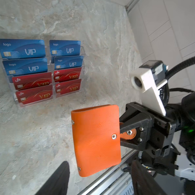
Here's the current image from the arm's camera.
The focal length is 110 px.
fingertip distance (the snap stud at x=114, y=136) = 85 millimeters
